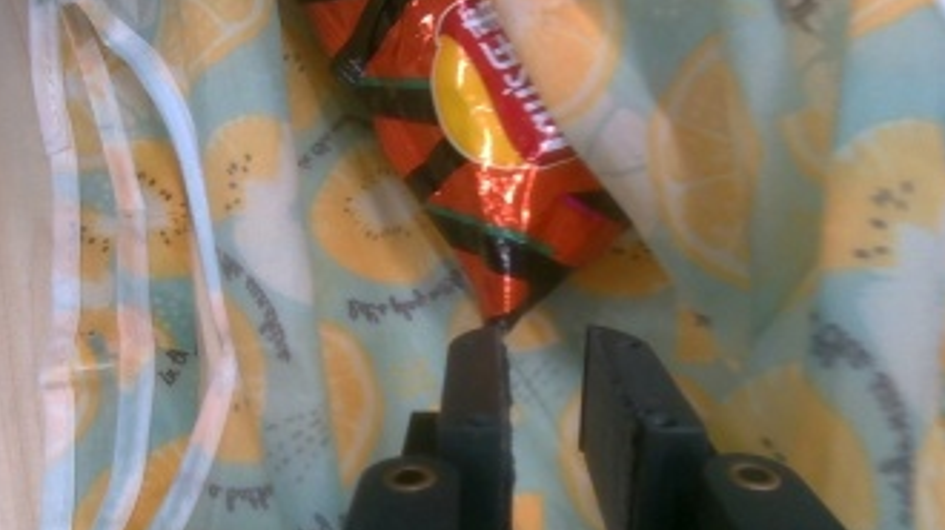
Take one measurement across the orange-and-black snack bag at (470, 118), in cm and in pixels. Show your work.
Real span ≈ 3.8 cm
Edge pixels: (392, 166), (527, 84)
Span in pixels = √((527 - 392)² + (166 - 84)²) = 158 px
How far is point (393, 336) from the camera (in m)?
0.171
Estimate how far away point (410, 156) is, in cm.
14.9
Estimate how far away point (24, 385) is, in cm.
16.5
